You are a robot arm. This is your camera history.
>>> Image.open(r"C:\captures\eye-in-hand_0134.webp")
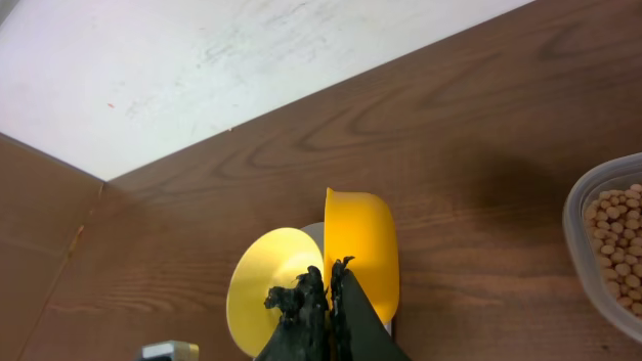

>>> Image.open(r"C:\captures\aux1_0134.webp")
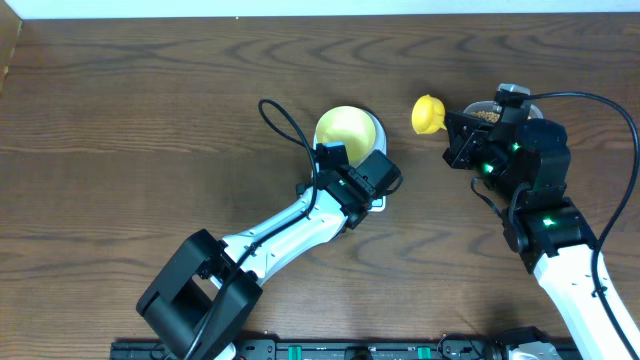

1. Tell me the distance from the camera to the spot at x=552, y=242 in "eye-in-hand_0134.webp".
27.2 cm
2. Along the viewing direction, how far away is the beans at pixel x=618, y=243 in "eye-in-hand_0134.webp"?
20.4 cm
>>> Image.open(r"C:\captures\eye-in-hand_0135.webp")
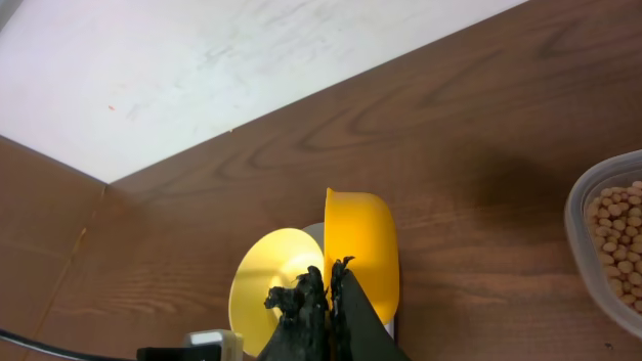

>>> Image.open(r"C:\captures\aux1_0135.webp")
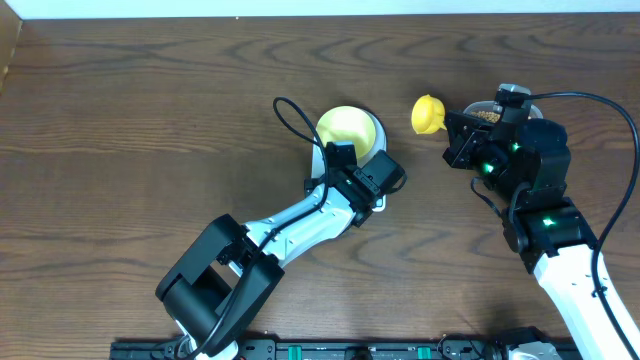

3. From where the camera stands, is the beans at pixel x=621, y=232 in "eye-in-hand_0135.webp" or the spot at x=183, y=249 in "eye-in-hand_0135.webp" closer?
the beans at pixel x=621, y=232 in "eye-in-hand_0135.webp"
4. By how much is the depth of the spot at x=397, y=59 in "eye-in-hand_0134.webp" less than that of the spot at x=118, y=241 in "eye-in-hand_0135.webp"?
24.4 cm
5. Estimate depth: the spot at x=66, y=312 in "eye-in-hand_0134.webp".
69.8 cm
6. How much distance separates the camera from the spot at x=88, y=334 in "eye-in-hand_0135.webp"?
61.5 cm
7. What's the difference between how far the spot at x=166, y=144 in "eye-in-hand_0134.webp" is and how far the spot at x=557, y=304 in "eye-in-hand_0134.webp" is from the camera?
48.6 cm
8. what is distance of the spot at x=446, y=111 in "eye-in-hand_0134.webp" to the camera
39.4 cm
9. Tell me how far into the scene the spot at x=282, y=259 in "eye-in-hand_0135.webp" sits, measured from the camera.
35.4 cm
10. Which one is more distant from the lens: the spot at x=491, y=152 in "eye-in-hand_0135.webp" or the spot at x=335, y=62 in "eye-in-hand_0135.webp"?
the spot at x=335, y=62 in "eye-in-hand_0135.webp"
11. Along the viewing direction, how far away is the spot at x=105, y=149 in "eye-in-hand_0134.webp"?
78.6 cm
